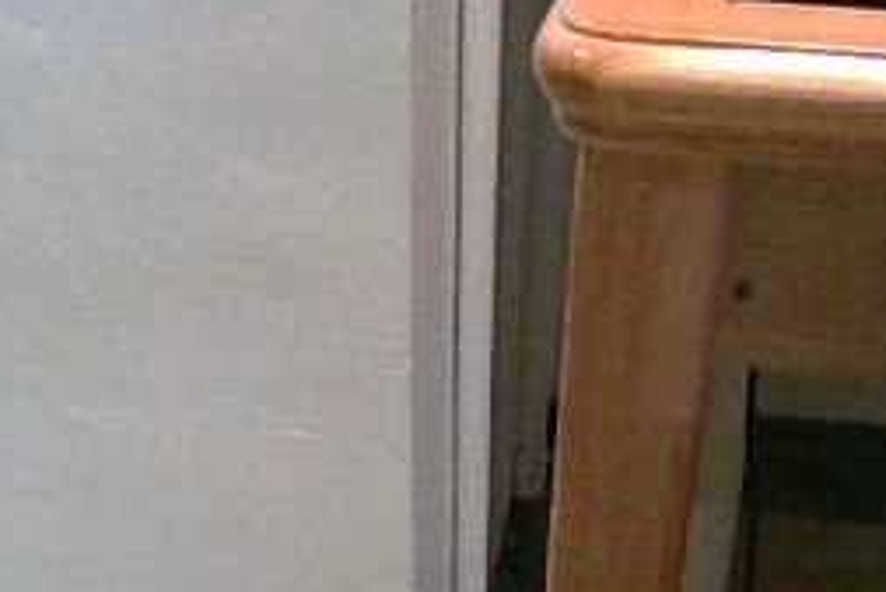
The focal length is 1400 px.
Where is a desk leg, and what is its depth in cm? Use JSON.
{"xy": [649, 211], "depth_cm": 34.5}
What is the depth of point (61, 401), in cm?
75.1
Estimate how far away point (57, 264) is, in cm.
70.6
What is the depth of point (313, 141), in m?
0.657
